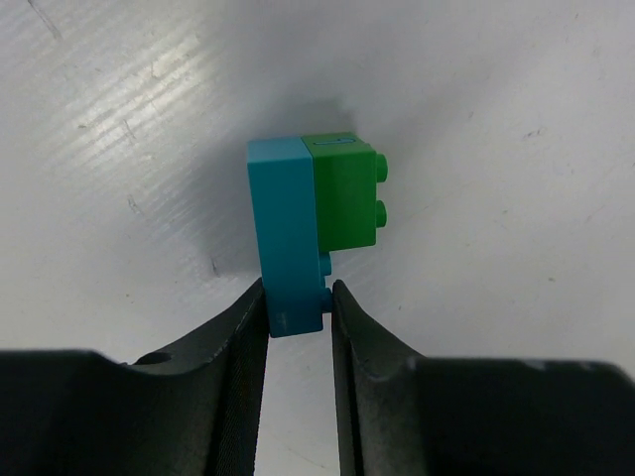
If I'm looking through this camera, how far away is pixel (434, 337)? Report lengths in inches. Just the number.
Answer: 7.8
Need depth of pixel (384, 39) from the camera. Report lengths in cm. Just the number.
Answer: 13.8
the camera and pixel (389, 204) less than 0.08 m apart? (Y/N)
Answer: N
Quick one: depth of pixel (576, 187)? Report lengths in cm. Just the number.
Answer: 17.5
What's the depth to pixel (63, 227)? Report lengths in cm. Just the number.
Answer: 14.6
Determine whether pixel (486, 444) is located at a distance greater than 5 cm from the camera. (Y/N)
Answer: N
